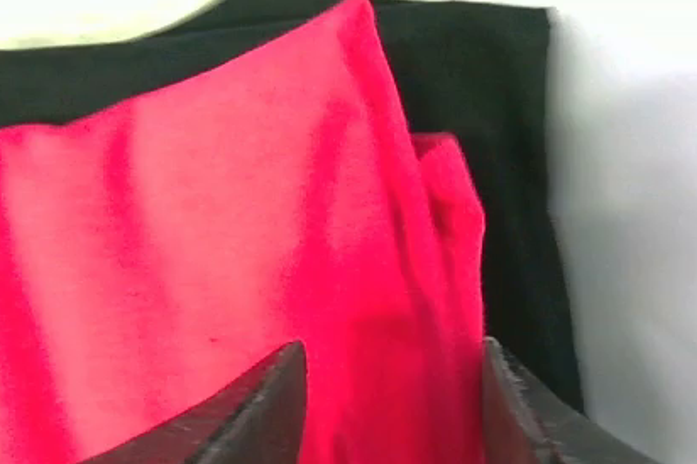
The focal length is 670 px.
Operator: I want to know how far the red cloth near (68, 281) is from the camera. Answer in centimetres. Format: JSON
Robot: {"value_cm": 16.7}
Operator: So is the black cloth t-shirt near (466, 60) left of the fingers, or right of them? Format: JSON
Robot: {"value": "right"}
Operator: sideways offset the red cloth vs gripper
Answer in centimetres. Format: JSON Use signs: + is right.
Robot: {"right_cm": -8.2}
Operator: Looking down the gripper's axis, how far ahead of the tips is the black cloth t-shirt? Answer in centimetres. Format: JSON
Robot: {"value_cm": 10.9}
